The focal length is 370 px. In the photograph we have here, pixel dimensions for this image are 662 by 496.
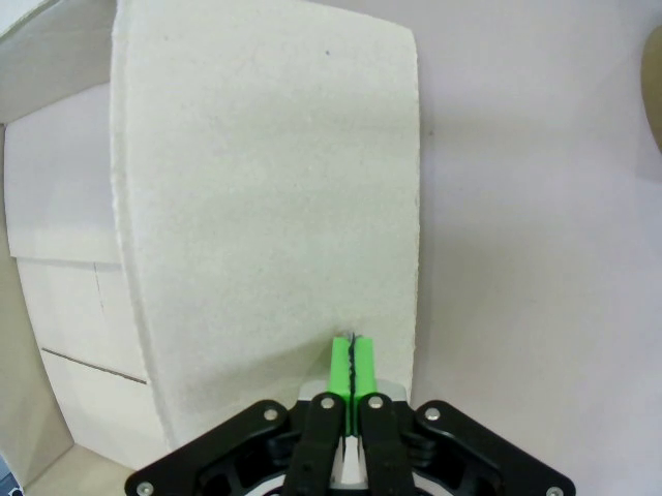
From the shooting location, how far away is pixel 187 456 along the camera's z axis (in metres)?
0.078

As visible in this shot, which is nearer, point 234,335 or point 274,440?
point 274,440

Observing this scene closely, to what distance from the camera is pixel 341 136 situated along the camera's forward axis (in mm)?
137

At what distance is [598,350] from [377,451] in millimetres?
182

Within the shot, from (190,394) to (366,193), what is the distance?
103 millimetres

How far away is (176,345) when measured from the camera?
4.50 inches

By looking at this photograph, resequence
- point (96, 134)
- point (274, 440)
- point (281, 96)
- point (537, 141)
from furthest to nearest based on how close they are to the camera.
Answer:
point (96, 134) → point (537, 141) → point (281, 96) → point (274, 440)

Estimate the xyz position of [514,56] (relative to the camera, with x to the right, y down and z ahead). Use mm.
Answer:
(94, -102, 152)

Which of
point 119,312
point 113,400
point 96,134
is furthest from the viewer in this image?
point 113,400

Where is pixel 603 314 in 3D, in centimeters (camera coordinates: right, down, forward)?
(16.0, 3.4, 17.2)

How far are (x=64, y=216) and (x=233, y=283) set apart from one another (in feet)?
0.664

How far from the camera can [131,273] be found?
0.106 meters

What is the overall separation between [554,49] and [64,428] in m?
0.525

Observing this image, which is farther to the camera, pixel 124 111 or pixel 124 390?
pixel 124 390

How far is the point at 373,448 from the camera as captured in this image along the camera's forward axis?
7.9cm

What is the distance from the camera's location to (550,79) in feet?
0.493

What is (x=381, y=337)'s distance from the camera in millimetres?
171

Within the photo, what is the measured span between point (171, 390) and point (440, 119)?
0.168m

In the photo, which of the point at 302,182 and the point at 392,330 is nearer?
the point at 302,182

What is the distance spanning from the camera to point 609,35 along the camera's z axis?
13.4 centimetres

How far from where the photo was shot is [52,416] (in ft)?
0.922

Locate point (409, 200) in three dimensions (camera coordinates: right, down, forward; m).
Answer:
(0.036, -0.026, 0.166)

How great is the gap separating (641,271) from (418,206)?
145mm
